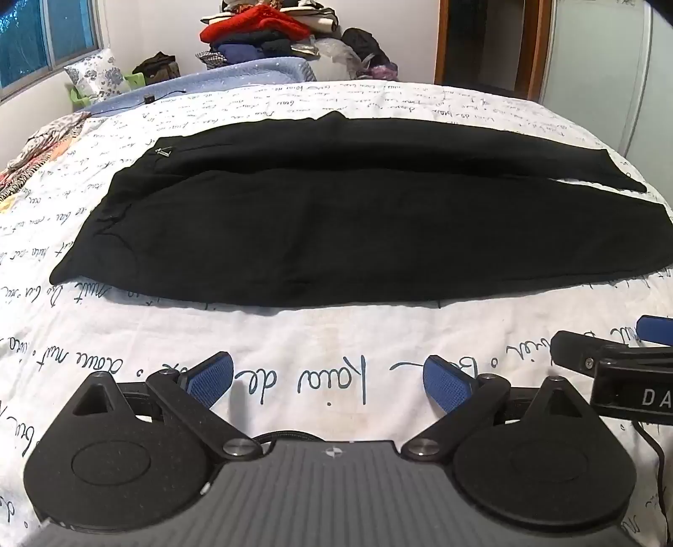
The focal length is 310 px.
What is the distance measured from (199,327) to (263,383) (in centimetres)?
5.7

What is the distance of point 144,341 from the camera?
0.166 m

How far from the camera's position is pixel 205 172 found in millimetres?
306

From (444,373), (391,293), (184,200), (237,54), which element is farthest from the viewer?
(237,54)

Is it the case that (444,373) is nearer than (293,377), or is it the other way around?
(444,373)

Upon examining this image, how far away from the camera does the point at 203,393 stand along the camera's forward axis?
0.108 m

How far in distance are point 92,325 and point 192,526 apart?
20.3 cm

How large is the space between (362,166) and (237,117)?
1.022ft

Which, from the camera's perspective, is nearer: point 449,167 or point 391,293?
point 391,293

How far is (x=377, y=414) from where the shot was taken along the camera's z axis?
0.447 feet

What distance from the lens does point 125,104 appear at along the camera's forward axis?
993mm

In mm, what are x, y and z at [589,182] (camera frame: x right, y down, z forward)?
(371, -148, 322)

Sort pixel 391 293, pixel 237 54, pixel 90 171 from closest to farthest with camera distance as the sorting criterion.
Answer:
1. pixel 391 293
2. pixel 90 171
3. pixel 237 54

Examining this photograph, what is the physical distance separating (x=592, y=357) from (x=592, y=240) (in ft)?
0.650

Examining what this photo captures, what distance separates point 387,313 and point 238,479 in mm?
139

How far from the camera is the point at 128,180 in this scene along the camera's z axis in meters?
0.288

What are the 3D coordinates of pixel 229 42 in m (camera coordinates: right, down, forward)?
(-0.663, -1.549, 1.481)

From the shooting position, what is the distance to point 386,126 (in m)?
0.365

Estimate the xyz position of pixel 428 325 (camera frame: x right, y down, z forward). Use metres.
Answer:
(0.054, 0.023, 0.171)

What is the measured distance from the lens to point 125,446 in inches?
1.98

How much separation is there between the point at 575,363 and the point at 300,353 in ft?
0.466

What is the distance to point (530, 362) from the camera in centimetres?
14.8

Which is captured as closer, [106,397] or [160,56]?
[106,397]
